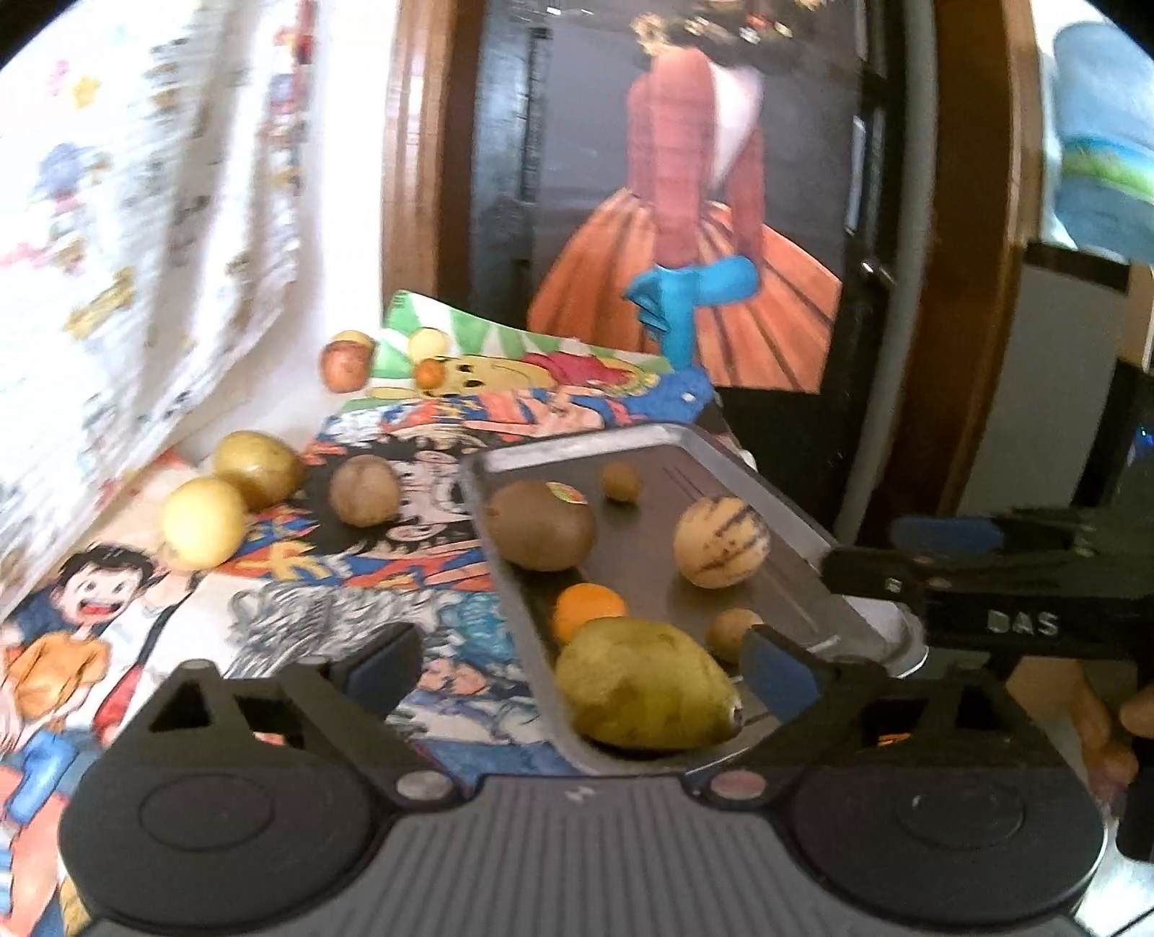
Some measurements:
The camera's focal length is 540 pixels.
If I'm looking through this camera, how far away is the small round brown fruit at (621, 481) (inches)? Relative to the camera, the small round brown fruit at (621, 481) sits at a depth of 14.5 in.
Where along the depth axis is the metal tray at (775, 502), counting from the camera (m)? From the lens, the metal tray at (775, 502) is about 0.354 m away.
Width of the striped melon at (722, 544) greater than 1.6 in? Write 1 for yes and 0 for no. 1
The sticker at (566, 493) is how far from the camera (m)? In this image, the depth of the sticker at (566, 493) is roughly 0.287 m.
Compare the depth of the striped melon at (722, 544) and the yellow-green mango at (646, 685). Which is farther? Of the striped melon at (722, 544) and the yellow-green mango at (646, 685), the more distant from the viewpoint is the striped melon.
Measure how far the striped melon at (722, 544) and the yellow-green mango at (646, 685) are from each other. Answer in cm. The actual distance between the striped melon at (722, 544) and the yellow-green mango at (646, 685) is close to 11.3 cm.
